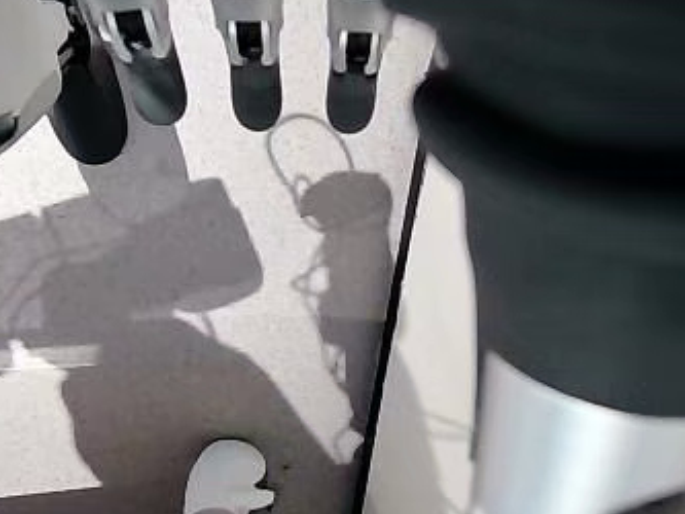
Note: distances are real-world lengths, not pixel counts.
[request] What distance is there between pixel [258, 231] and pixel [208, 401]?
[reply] 8.5 inches
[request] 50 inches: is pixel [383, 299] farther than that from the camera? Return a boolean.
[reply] False
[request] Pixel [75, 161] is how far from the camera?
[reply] 24.9 inches
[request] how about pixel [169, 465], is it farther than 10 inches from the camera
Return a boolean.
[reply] True
